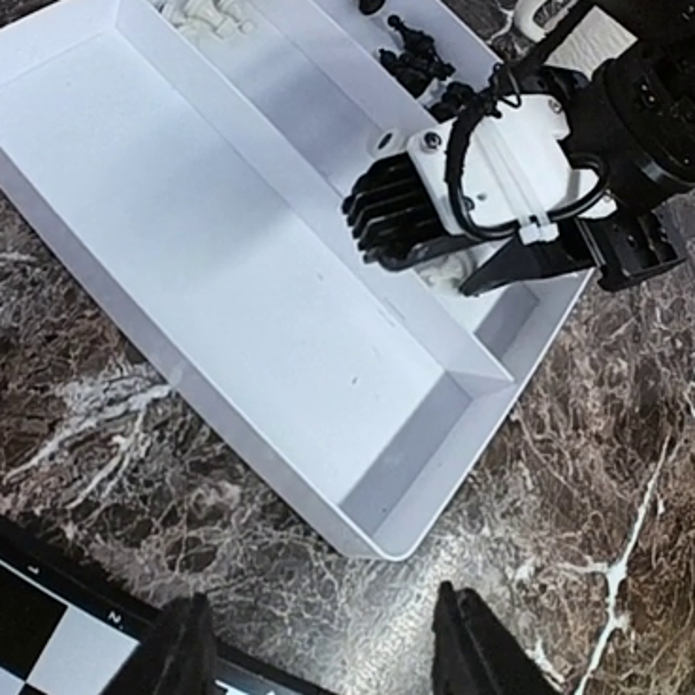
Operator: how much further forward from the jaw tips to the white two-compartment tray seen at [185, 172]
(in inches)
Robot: 8.6 in
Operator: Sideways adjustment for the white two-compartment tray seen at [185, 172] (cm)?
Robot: left: 6.0 cm
